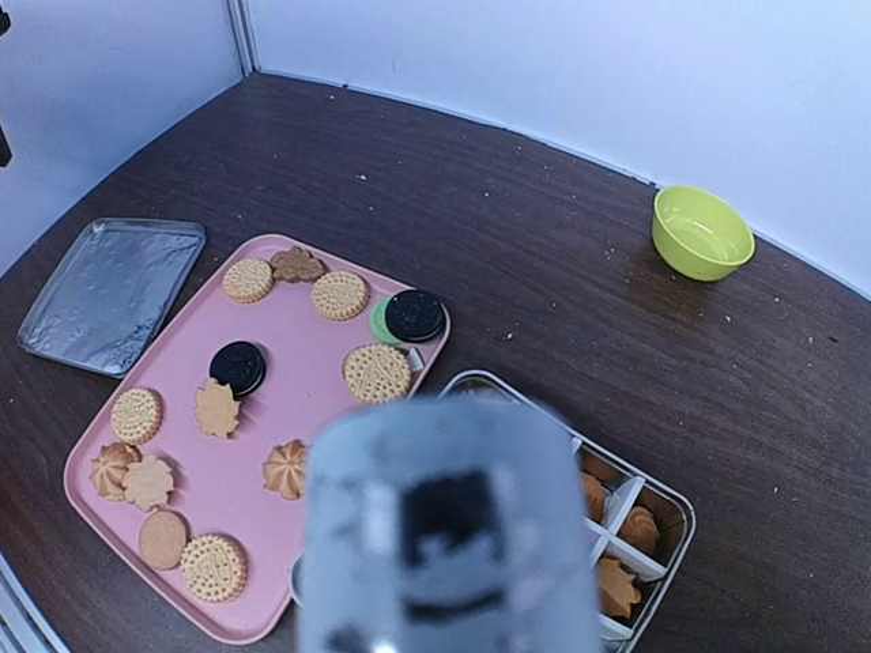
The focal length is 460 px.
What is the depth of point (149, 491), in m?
0.27
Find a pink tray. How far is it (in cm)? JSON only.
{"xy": [222, 497], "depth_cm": 28.6}
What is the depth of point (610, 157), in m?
0.54
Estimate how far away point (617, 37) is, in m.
0.42
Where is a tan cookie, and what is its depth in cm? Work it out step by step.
Location: (340, 293)
Opposite edges: (312, 295), (369, 295)
Apparent span = 369 - 312 = 57 px
Actual span: about 4.9 cm
Depth = focal length * actual span / apparent span = 460 * 4.9 / 57 = 39.5 cm
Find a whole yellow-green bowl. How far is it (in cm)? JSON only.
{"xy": [702, 238], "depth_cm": 43.7}
